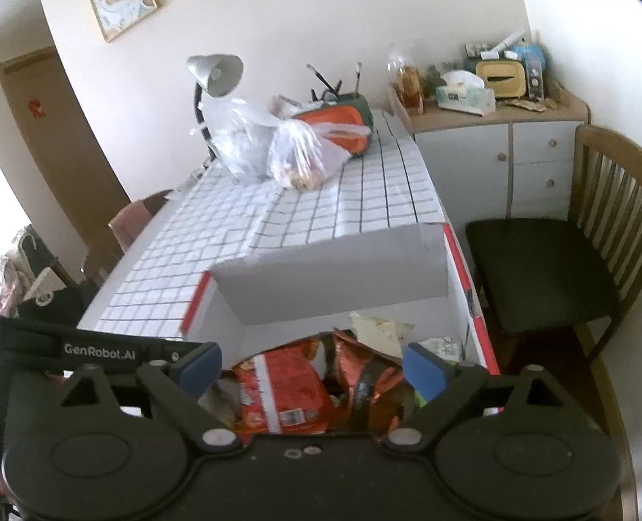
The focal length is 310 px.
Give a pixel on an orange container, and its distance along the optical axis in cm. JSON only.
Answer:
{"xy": [341, 121], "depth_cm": 65.2}

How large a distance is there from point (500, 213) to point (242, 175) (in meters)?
0.777

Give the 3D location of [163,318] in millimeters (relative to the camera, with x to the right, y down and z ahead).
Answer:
(-269, 97, 485)

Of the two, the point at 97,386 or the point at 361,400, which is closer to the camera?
the point at 97,386

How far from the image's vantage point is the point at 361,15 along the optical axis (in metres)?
0.796

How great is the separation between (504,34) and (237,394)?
49.79 inches

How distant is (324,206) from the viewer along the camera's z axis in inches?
23.79

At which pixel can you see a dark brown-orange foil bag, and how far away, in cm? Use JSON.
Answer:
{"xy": [362, 378], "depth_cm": 21.2}

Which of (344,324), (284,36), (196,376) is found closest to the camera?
(196,376)

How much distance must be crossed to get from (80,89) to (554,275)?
6.198 ft

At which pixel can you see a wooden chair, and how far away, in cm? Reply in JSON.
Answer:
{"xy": [583, 256], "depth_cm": 67.4}

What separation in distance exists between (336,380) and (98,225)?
2.573 m

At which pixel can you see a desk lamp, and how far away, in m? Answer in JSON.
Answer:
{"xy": [214, 74], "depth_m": 0.717}

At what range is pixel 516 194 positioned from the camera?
81.1cm

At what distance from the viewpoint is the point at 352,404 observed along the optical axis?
0.688ft

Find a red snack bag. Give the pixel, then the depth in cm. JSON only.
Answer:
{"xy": [282, 387], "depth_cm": 27.0}

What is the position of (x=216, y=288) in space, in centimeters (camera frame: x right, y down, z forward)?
(-12.4, 3.3, 36.1)

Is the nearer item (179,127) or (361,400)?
(361,400)

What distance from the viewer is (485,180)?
31.64 inches

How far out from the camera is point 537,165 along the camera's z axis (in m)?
0.735

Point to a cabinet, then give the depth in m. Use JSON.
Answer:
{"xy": [501, 154], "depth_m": 0.744}

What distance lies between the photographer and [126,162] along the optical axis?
1196 mm

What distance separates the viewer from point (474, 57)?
2.579 feet
